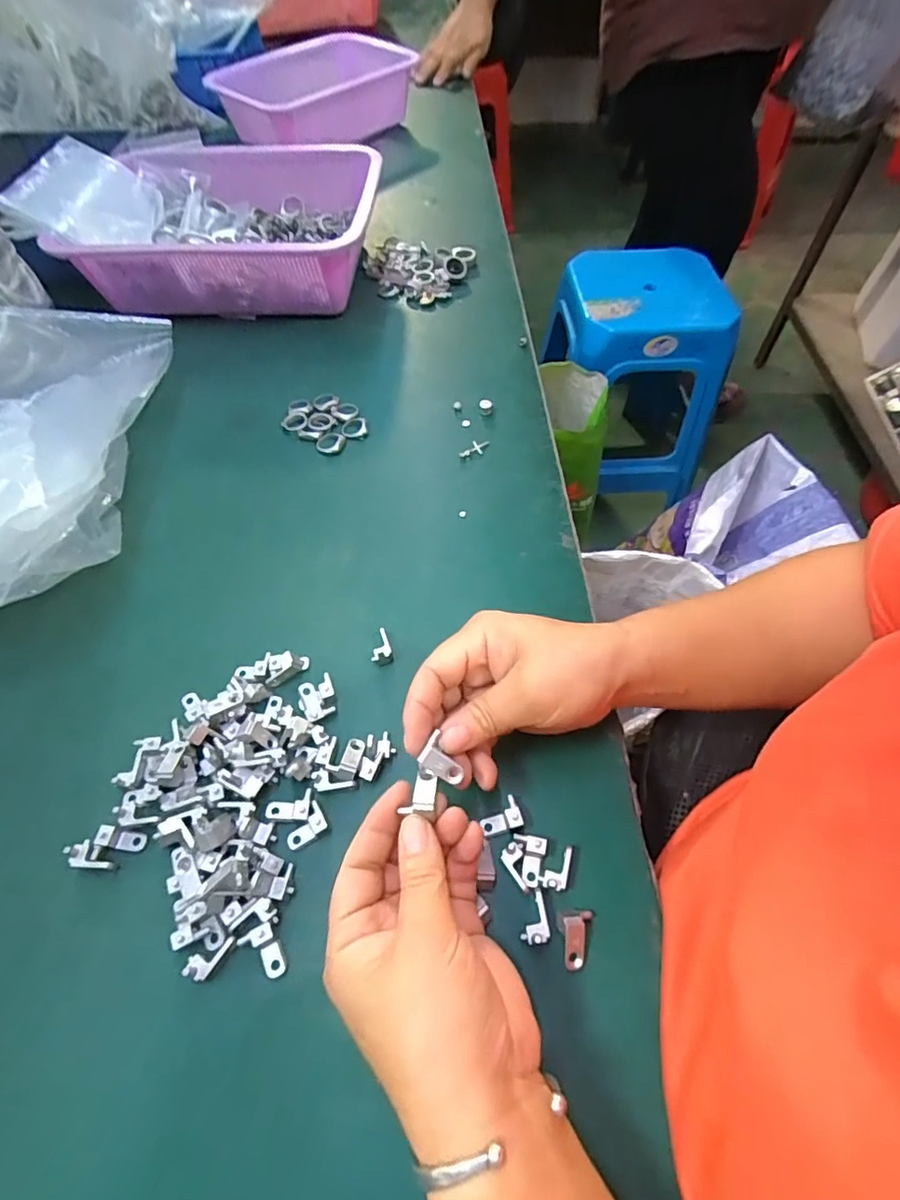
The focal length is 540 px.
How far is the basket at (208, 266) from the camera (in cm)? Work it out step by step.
Edge pixels: (37, 239), (361, 248)
Actual size ≈ 34.7 cm
Size in pixels = √((361 - 37)² + (248 - 239)²) = 324 px
Depth = focal length × actual size / size in pixels = 540 × 34.7 / 324 = 57.8 cm
